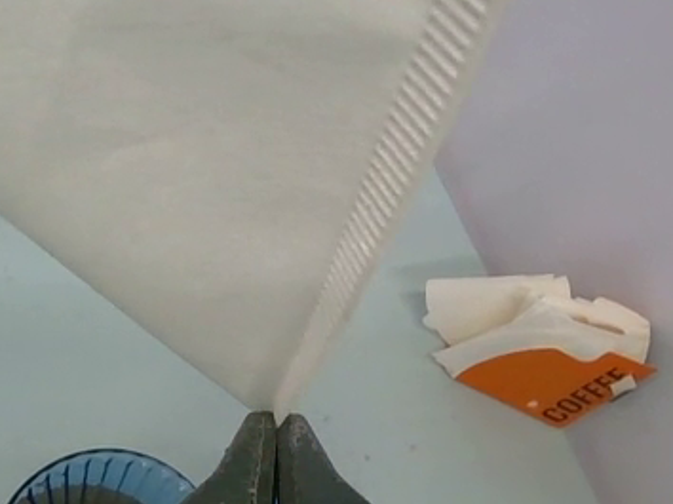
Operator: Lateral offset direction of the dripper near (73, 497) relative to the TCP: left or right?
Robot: Left.
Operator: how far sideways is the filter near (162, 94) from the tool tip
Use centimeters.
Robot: Left by 2.5 centimeters.
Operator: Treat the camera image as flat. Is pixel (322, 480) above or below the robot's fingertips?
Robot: Below.
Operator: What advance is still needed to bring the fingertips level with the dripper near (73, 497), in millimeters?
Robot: Around 72 millimeters.
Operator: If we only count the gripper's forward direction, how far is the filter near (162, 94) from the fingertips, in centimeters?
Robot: Around 6.3 centimeters.
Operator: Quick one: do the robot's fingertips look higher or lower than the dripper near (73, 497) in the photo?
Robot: Higher.
